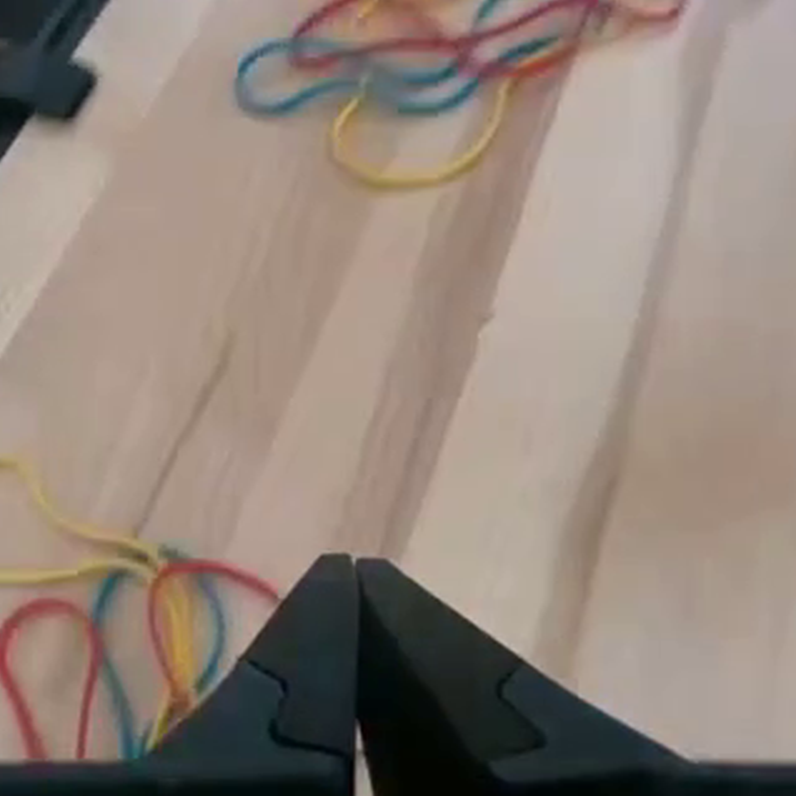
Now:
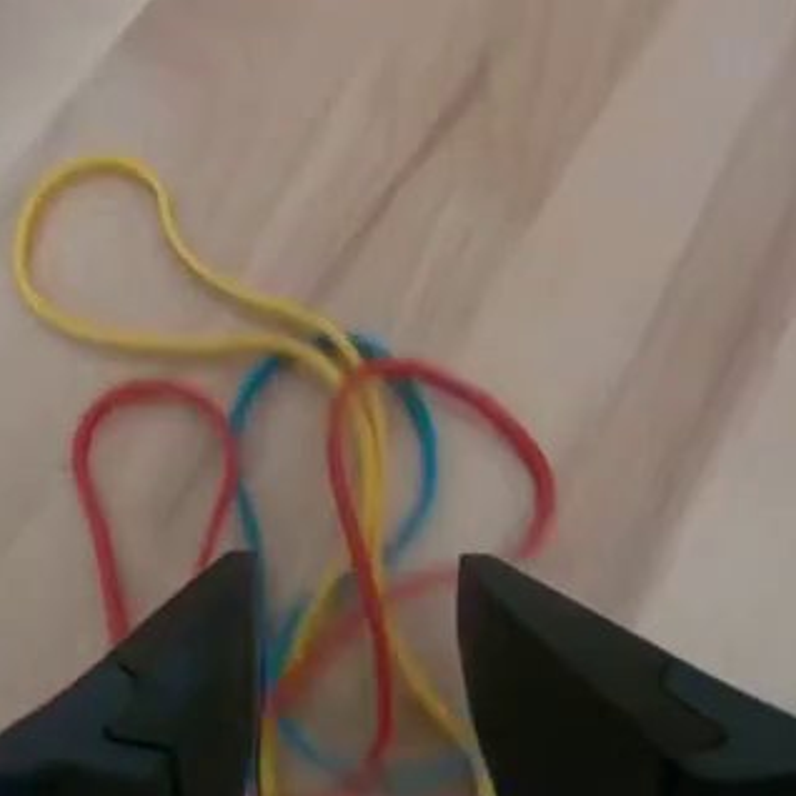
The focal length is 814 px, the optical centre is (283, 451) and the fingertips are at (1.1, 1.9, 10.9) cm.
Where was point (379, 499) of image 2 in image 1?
[188, 652]
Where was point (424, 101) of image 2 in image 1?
[191, 382]
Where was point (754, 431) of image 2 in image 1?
[414, 563]
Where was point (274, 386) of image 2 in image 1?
[117, 591]
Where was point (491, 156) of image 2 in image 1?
[237, 411]
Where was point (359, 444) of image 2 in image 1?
[169, 618]
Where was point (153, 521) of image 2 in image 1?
[52, 693]
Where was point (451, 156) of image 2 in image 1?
[212, 416]
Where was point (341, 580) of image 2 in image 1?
[171, 708]
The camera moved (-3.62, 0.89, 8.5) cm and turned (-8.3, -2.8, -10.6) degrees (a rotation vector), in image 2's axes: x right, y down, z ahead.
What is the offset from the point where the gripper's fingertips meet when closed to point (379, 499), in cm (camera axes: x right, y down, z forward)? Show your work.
Match in image 1: (188, 652)
Lens distortion: small
With the camera's turn undone = (188, 652) rotated by (8.3, 2.8, 10.6) degrees = (206, 514)
Disparity in x = 206 − 379 = -173 px
Pixels from centre = 206 − 283 = -77 px
Depth = (focal length × move right − pixels from centre × move ahead) ÷ disparity = (814 × (-3.62) − (-77) × 8.5) ÷ (-173) = (-2946.68 − (-654.5)) ÷ (-173) = -2292.18 ÷ (-173) = 13.2 cm
Right of the camera = (x − centre x) × depth ÷ focal length = (379 − 283) × 13.2 ÷ 814 = 1.6 cm
Down from the camera = (y − centre y) × depth ÷ focal length = (499 − 451) × 13.2 ÷ 814 = 0.8 cm
From the fingertips = (right, down, depth) − fingertips = (1.6, 0.8, 13.2) − (1.1, 1.9, 10.9) = (0.5, -1.1, 2.3) cm
Between the fingers? no
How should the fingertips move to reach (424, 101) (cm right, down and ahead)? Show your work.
Match in image 1: (191, 382)
Lens distortion: small
With the camera's turn undone = (191, 382) rotated by (8.3, 2.8, 10.6) degrees = (255, 250)
Disparity in x = 255 − 424 = -169 px
Pixels from centre = 255 − 283 = -28 px
Depth = (focal length × move right − pixels from centre × move ahead) ÷ disparity = (814 × (-3.62) − (-28) × 8.5) ÷ (-169) = (-2946.68 − (-238)) ÷ (-169) = -2708.68 ÷ (-169) = 16.0 cm
Right of the camera = (x − centre x) × depth ÷ focal length = (424 − 283) × 16.0 ÷ 814 = 2.8 cm
Down from the camera = (y − centre y) × depth ÷ focal length = (101 − 451) × 16.0 ÷ 814 = -6.9 cm
From the fingertips = (right, down, depth) − fingertips = (2.8, -6.9, 16.0) − (1.1, 1.9, 10.9) = (1.7, -8.8, 5.1) cm
Between the fingers? no
